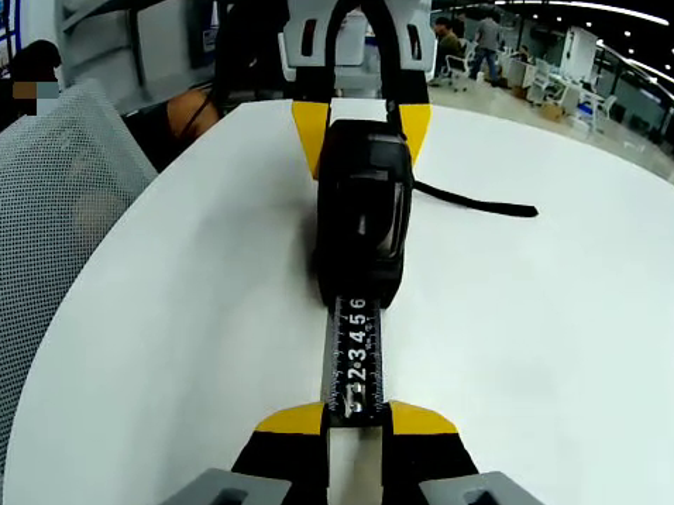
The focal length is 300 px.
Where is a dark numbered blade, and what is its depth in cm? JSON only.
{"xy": [356, 397], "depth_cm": 11.6}
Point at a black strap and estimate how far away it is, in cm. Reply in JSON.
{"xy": [499, 208], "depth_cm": 24.6}
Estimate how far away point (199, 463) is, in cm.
9.7
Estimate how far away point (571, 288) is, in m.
0.18
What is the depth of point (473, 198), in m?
0.26
